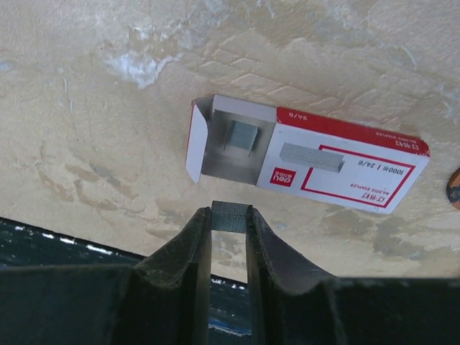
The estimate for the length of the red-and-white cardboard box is 10.2 centimeters.
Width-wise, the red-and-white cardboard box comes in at 3.9 centimeters.
